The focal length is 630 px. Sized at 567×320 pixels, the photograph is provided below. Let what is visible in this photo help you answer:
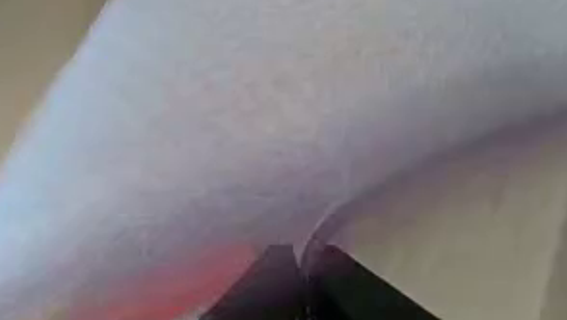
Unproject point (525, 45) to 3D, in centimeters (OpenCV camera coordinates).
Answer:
(9.3, -4.4, 25.0)

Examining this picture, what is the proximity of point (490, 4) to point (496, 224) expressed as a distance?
86mm

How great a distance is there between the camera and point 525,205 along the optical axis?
0.255 meters

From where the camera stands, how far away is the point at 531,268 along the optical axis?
25.3 centimetres

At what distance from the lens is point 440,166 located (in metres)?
0.257

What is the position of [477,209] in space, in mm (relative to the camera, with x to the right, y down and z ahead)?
(77, 20, 255)

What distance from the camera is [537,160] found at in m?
0.256

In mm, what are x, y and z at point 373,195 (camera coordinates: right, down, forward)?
(36, 15, 257)

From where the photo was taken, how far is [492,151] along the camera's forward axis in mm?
257

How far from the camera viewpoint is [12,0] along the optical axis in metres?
0.266

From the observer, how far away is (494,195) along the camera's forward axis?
25.5cm

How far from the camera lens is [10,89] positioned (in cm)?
26.3

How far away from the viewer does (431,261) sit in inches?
10.00
